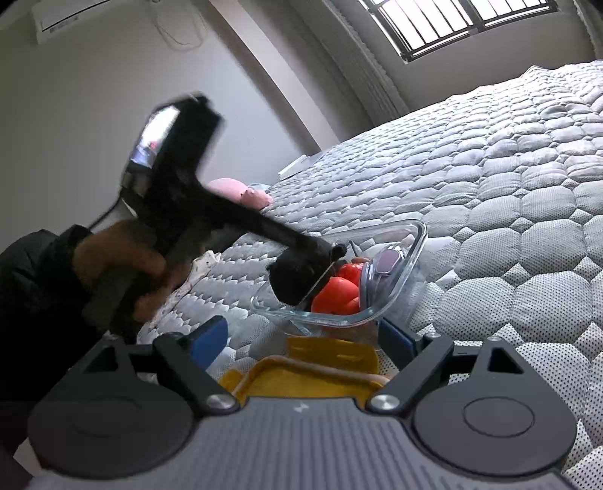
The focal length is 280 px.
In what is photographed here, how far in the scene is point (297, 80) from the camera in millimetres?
1701

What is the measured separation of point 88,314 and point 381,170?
65.9 cm

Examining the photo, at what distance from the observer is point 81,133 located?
1037 mm

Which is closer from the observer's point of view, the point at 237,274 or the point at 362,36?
the point at 237,274

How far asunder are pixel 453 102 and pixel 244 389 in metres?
1.133

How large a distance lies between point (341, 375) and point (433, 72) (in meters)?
2.125

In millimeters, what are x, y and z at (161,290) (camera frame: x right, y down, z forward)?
(-110, 29, 201)

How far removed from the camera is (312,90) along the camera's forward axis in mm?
1798

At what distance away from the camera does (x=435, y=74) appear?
5.037 feet

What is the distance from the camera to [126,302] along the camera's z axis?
0.178 m

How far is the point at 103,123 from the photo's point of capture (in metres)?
1.100

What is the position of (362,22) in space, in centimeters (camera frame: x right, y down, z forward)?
(46.9, -176.0, 155.5)

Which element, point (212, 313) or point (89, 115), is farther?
point (89, 115)

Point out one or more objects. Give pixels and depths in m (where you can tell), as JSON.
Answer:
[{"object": "pink plush toy", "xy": [240, 192]}, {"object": "grey quilted mattress", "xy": [490, 188], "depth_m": 0.310}, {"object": "purple tint", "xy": [383, 264], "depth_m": 0.224}, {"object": "clear glass container", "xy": [411, 270]}]

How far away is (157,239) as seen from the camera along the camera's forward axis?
0.184 m

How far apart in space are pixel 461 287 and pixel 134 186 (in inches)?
10.99

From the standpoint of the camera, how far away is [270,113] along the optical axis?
1658 millimetres
